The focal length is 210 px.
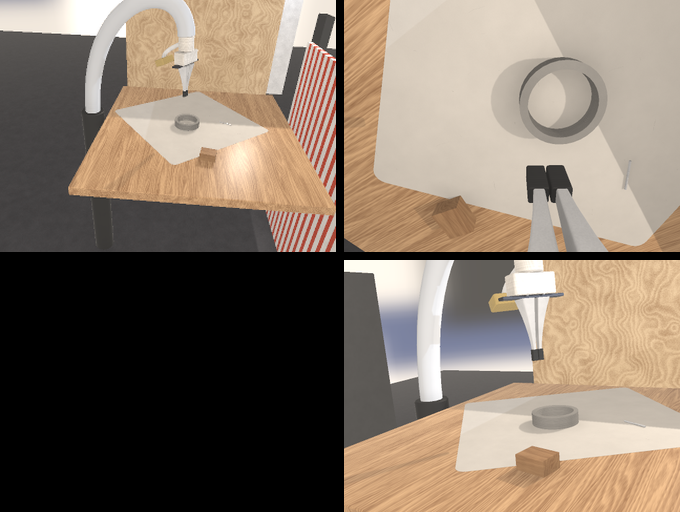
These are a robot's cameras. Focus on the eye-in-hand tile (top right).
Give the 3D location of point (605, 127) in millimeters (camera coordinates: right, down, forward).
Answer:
(118, 2, 256)

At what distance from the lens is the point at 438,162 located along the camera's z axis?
0.281 m

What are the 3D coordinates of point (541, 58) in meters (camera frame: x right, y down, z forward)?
(0.032, -0.072, 0.225)

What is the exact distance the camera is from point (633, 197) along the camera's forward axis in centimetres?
30.2

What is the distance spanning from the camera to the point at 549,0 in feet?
0.665

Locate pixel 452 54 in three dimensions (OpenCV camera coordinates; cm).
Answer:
(-6.2, -7.5, 22.5)

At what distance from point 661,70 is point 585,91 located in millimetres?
85

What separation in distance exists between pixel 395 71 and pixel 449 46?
67mm

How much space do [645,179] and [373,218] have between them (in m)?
0.411

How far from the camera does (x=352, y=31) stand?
0.219 m

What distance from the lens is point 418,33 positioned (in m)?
0.217

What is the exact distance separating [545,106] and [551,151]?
0.209 ft

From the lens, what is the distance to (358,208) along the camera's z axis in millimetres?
317

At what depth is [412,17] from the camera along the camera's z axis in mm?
212

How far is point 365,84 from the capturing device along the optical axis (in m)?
0.240

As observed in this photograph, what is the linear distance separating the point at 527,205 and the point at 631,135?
0.580 ft

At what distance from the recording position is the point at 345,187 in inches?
11.83
